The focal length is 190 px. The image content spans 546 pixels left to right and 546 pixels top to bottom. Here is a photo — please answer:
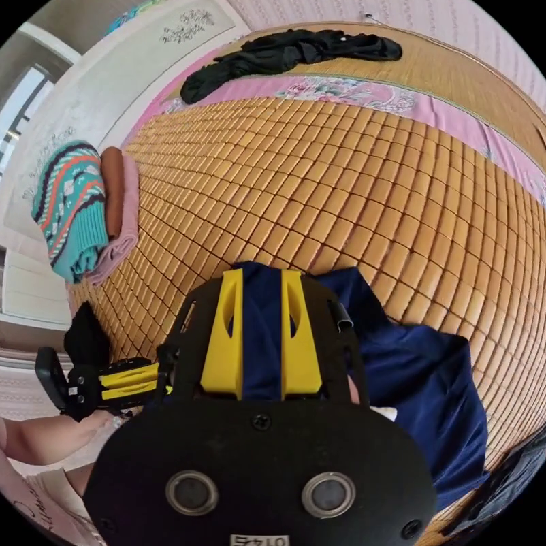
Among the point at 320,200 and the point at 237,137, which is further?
the point at 237,137

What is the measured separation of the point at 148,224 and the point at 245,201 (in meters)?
0.238

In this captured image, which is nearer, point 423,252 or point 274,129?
point 423,252

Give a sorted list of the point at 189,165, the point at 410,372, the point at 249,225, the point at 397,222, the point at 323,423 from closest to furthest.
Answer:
the point at 323,423 → the point at 410,372 → the point at 397,222 → the point at 249,225 → the point at 189,165

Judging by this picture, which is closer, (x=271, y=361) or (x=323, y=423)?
(x=323, y=423)

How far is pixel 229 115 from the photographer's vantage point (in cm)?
34.8

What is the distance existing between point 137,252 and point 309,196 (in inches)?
14.15

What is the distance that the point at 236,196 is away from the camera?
283 millimetres

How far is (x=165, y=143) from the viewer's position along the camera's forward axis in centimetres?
42.0

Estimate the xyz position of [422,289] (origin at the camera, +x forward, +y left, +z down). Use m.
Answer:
(0.174, -0.166, 0.019)

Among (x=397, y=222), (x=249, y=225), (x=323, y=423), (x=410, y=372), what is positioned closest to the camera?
(x=323, y=423)

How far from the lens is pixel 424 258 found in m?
0.179

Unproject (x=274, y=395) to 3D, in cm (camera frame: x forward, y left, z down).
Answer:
(19.9, -0.3, 14.5)

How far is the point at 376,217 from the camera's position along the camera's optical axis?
207 millimetres

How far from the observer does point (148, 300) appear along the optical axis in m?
0.305

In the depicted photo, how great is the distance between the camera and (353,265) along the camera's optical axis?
0.206 metres

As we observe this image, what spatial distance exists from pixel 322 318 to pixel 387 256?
16.0 cm

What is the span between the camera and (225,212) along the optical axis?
28.4cm

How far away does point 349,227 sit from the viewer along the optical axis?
0.216 m

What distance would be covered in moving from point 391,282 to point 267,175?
228 millimetres

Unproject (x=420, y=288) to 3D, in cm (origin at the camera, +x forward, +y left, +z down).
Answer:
(17.5, -16.4, 1.7)

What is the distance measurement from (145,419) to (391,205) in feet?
0.913

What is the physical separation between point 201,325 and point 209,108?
59.1 cm
